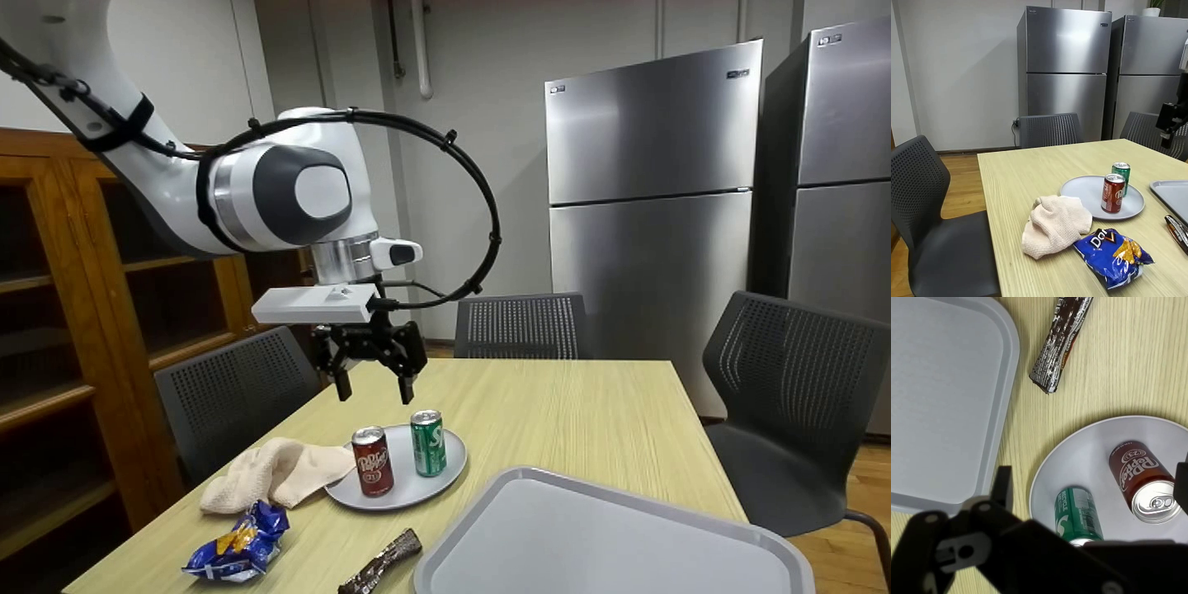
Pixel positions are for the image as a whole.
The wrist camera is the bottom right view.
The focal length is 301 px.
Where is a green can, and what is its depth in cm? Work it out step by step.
Location: (1076, 512)
Endpoints: (1054, 521), (1096, 510)
Apparent span = √((1096 - 1054)² + (521 - 510)²) = 43 px
Real span ≈ 5.4 cm
Distance = focal length · real span / apparent span = 301 · 5.4 / 43 = 37.8 cm
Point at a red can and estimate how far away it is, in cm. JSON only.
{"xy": [1139, 478], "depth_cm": 31.5}
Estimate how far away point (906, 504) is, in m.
0.43
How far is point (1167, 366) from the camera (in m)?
0.36
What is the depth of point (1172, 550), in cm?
9.0
